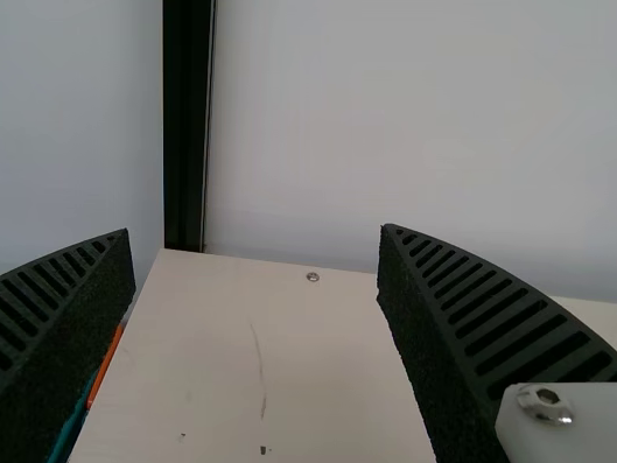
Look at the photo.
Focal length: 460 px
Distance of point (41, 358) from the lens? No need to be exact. The depth is 8 centimetres.
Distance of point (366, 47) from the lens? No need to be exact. The depth is 44 centimetres.
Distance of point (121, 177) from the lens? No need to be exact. The depth is 49 centimetres.
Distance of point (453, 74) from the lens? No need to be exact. The depth is 46 centimetres.
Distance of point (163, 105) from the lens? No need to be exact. The depth is 41 centimetres.
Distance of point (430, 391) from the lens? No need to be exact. The depth is 10 centimetres.
